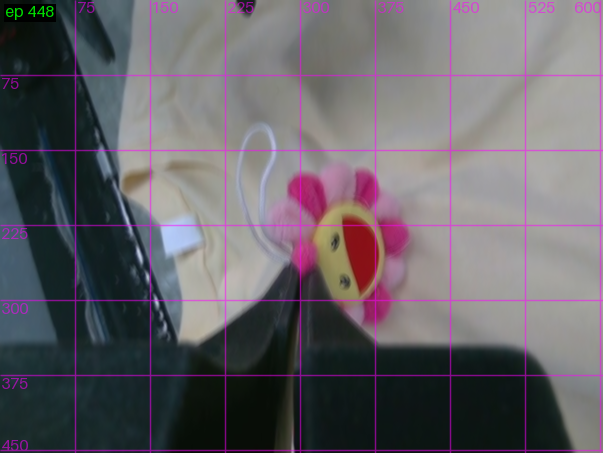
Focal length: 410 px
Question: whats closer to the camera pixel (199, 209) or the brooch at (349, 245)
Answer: The brooch at (349, 245)

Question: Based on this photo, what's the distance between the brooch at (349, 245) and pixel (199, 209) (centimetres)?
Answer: 17.5 centimetres

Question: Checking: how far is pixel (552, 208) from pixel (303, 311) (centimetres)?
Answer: 16.7 centimetres

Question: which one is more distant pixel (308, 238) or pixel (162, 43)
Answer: Pixel (162, 43)

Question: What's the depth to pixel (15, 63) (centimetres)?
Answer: 40.7 centimetres

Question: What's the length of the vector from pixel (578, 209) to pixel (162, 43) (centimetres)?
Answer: 31.4 centimetres

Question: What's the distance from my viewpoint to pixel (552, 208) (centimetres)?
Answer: 20.2 centimetres

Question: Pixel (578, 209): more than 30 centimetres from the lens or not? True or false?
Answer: False

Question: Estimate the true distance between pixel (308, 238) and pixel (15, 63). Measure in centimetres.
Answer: 41.6 centimetres

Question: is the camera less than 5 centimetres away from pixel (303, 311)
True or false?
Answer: False

